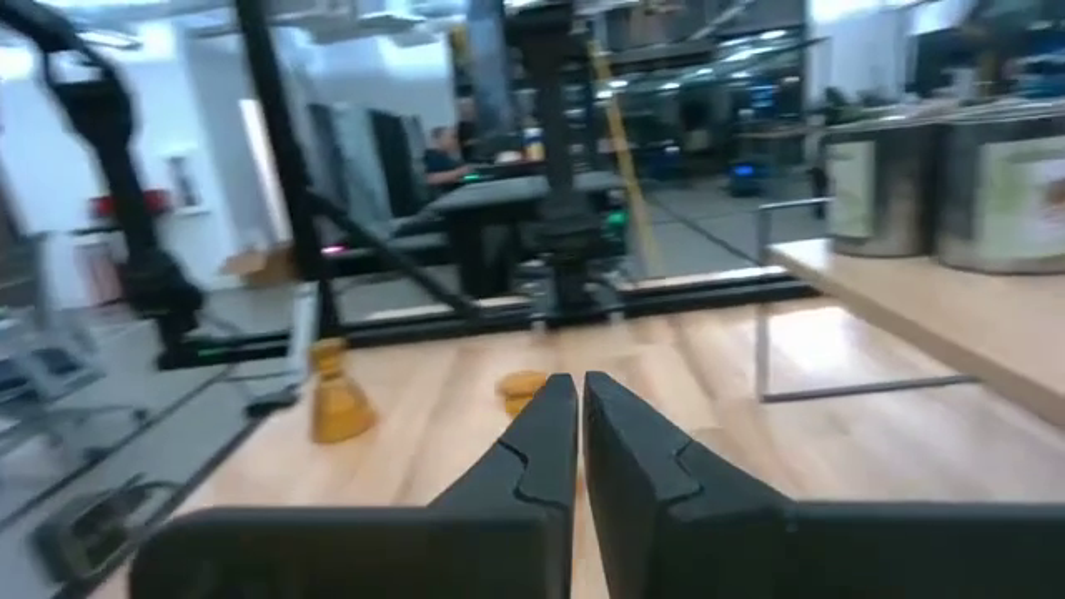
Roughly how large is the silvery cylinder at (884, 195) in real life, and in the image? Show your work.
True size ≈ 9.7 cm
Edges: (884, 115), (884, 257)
Apparent size = 257 - 115 = 142 px
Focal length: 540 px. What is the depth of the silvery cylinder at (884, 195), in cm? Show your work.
Distance from the camera = focal length * true size / apparent size = 540 * 9.7 / 142 = 36.9 cm
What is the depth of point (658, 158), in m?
5.765
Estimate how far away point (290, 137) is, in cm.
71.5
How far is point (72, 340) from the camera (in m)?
2.232
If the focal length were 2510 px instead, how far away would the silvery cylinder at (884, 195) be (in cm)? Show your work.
Distance from the camera = focal length * true size / apparent size = 2510 * 9.7 / 142 = 171.5 cm
